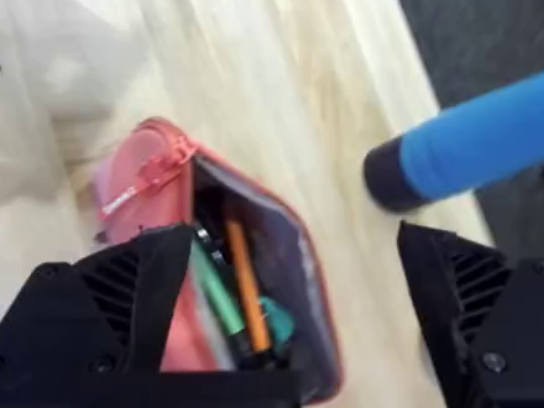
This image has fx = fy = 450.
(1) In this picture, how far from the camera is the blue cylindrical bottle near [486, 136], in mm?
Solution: approx. 331 millimeters
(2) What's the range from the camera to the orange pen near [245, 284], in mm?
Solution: approx. 318 millimeters
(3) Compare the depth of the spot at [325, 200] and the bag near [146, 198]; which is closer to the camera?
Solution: the bag near [146, 198]
